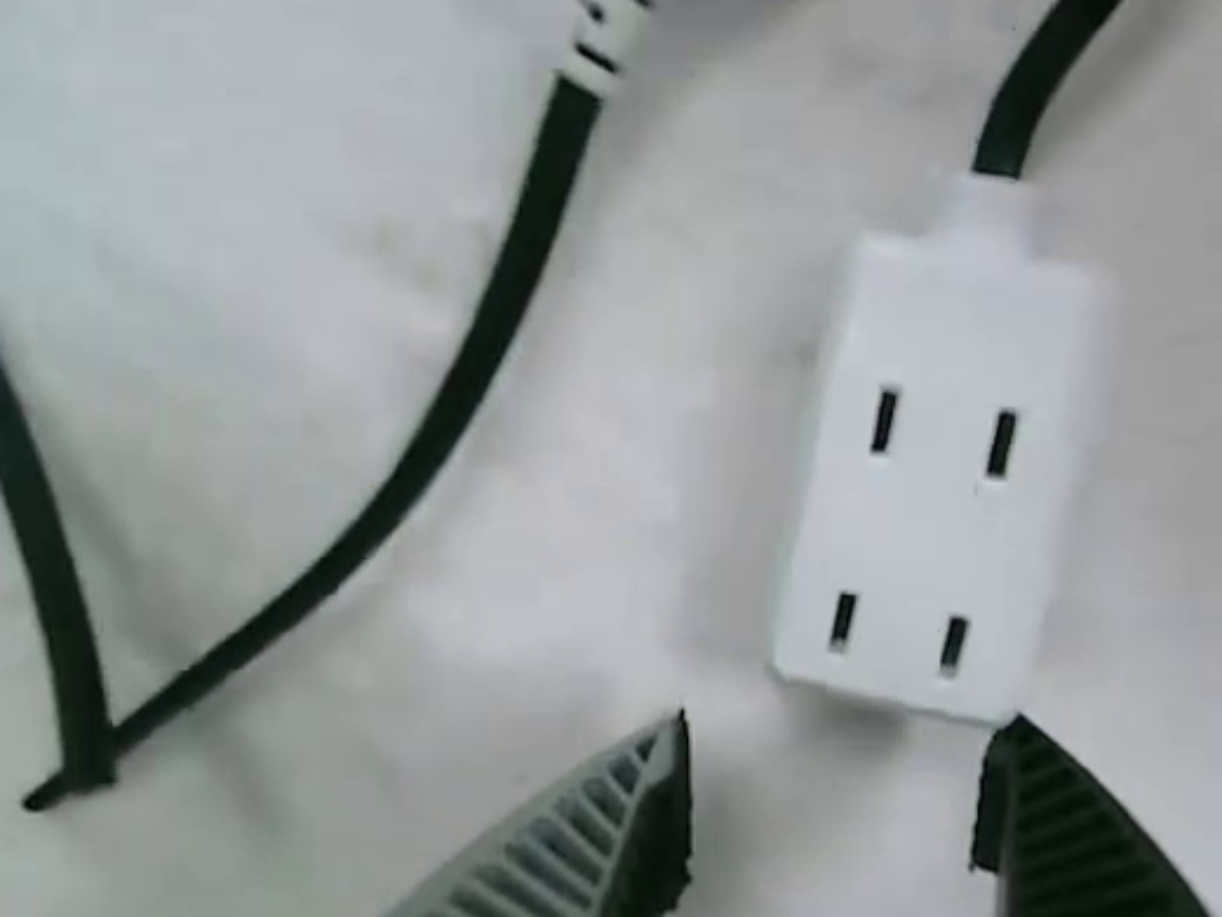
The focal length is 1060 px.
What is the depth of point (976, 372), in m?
0.107
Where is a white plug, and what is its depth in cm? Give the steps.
Location: (964, 358)
Edge pixels: (898, 707), (998, 180)
Apparent span = sqrt((998 - 898)**2 + (707 - 180)**2) = 536 px
Actual span ~ 5.6 cm
Depth = focal length * actual span / apparent span = 1060 * 5.6 / 536 = 11.1 cm
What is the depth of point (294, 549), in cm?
14.0
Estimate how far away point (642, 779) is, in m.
0.114
